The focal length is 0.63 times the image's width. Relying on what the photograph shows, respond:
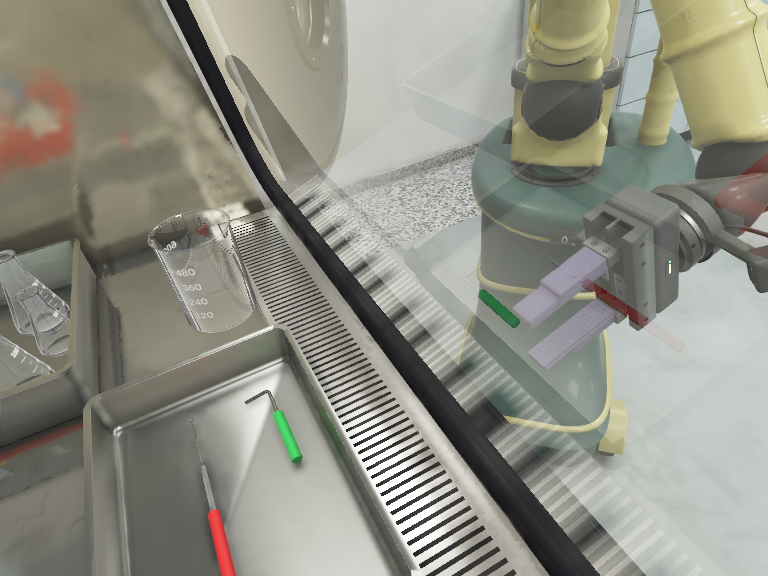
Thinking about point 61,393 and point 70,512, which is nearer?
point 70,512

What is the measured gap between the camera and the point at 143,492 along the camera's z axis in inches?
17.54

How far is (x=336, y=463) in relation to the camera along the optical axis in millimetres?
448

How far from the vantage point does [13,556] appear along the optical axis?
41.5 centimetres

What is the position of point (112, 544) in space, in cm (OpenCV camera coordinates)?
(-21.8, 20.6, 39.4)

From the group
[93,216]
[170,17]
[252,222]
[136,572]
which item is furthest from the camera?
[252,222]

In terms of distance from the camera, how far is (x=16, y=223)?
0.692 metres

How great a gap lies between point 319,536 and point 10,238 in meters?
0.628

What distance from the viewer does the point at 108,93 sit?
0.662 metres

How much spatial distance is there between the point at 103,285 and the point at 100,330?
0.109 meters

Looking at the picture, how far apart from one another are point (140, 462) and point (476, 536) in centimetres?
31.9

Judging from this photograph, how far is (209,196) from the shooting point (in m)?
0.798

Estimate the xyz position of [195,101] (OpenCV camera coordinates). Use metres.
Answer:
(-0.275, -0.272, 0.716)

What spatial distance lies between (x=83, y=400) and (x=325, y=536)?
1.003 ft

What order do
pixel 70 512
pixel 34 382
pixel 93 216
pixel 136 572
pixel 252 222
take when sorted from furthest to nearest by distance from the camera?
pixel 252 222 > pixel 93 216 > pixel 34 382 > pixel 70 512 > pixel 136 572

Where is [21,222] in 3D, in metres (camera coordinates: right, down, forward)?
(-0.513, -0.093, 0.694)

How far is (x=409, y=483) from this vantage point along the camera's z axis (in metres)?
0.430

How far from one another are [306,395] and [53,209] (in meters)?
0.492

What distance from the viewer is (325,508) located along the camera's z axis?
41.5cm

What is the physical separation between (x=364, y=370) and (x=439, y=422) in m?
0.185

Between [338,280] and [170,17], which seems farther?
[170,17]

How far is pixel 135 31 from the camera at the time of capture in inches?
25.21

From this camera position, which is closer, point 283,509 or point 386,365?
point 283,509
